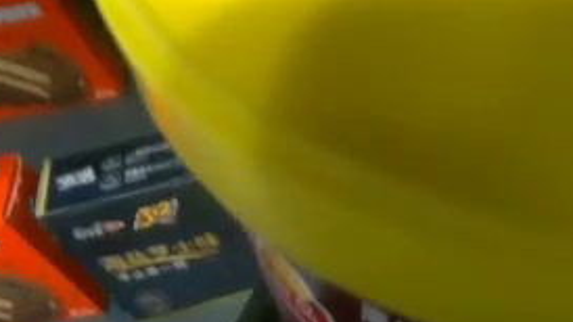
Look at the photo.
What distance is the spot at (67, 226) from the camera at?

~13.5 inches

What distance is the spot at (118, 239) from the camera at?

~13.8 inches

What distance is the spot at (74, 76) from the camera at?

~20.3 inches

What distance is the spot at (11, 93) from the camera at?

~20.7 inches

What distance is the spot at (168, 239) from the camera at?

~13.9 inches

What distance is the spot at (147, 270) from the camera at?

~14.6 inches

